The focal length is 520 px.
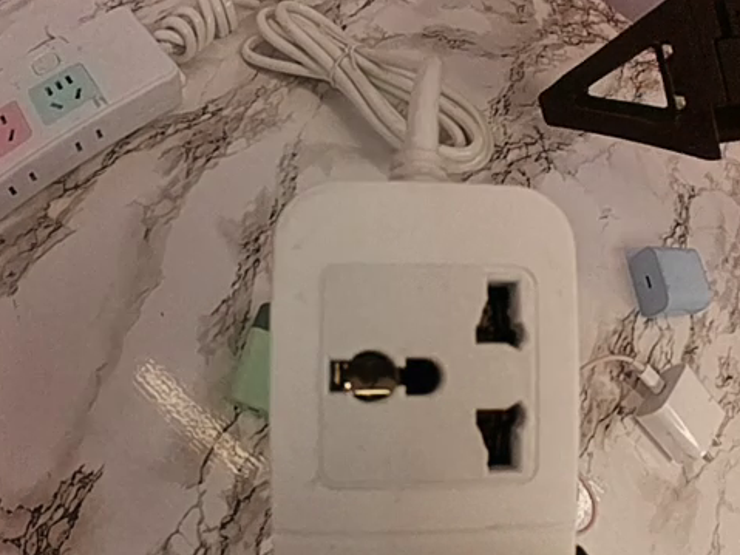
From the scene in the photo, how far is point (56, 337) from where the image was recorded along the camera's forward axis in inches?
8.70

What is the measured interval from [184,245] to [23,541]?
0.164 m

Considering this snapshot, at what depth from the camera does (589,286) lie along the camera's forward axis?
0.291 m

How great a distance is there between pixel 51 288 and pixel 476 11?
355mm

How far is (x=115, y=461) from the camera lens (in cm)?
20.6

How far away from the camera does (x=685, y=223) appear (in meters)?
0.334

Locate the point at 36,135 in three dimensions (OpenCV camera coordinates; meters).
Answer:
(-0.173, -0.074, 0.227)

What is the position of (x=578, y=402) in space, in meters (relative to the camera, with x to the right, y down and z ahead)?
(0.032, 0.019, 0.075)

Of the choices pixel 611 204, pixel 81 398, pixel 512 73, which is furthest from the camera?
pixel 512 73

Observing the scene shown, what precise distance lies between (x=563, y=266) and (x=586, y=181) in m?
0.278

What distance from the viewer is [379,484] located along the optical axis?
7.3 centimetres

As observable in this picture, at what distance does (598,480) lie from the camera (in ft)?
0.804

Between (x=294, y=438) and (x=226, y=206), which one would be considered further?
(x=226, y=206)

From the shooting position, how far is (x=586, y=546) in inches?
9.02

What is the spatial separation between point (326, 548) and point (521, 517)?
0.030 meters

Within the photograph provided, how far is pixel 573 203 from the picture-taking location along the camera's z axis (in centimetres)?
31.4

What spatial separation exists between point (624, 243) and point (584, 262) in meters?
0.040

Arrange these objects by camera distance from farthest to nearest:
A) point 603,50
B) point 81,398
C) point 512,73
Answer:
point 512,73 → point 81,398 → point 603,50

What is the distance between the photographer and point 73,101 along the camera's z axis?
0.238 metres

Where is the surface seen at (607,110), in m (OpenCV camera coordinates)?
(0.099, -0.072, 0.197)

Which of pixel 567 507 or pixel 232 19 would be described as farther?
pixel 232 19

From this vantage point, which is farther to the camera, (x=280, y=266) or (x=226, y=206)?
(x=226, y=206)

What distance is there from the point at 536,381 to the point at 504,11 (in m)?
0.396
